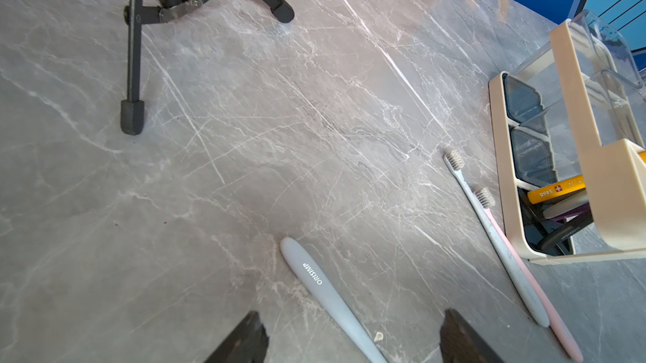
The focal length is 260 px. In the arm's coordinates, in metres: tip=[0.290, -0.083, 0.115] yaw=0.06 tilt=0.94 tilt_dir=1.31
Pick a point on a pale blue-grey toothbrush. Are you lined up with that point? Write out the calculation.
Pale blue-grey toothbrush: pixel (324, 290)
Spot straight below the gripper: (296, 310)
Offset right in the image ≈ 0.019 m
Offset up in the image ≈ 0.012 m
Image right, in the arm's axes = (cos(yaw), sin(yaw)) = (cos(0.06), sin(0.06)) = (0.998, 0.060)
Image up, in the arm's axes = (-sin(yaw), cos(yaw)) = (-0.060, 0.998)
Move = offset right × image right + offset up × image up = 0.019 × (0.998, 0.060) + 0.012 × (-0.060, 0.998) = (0.018, 0.013) m
Target = tip + move = (0.290, -0.083) + (0.018, 0.013) = (0.308, -0.070) m
Length of the move = √(0.018² + 0.013²) = 0.022 m
Lined up (within 0.02 m)? 0.022 ≥ 0.02, so no
